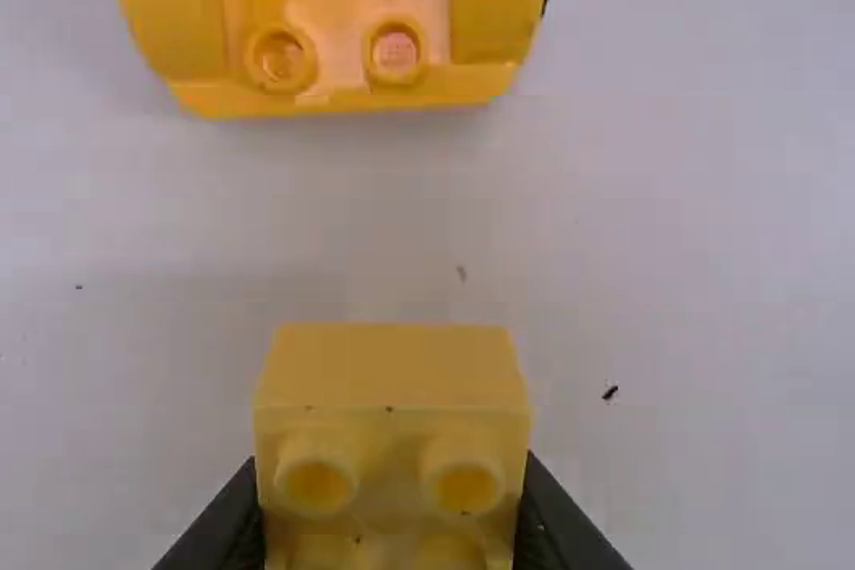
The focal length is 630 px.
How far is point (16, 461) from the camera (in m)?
0.13
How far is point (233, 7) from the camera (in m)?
0.09
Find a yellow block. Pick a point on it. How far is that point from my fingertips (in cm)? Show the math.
Where the fingertips would meet: pixel (389, 485), depth ≈ 9.5 cm
Yellow block: pixel (392, 428), depth ≈ 7.5 cm
Forward = object depth - fingertip depth = 7.5 - 9.5 = -2.0 cm
Right of the fingertips ≈ 0.0 cm
Down from the fingertips ≈ -1.4 cm
Total distance = sqrt(forward^2 + right^2 + down^2) = sqrt((-2.0)^2 + 0.0^2 + (-1.4)^2) = 2.4 cm
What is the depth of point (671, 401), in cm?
12.0
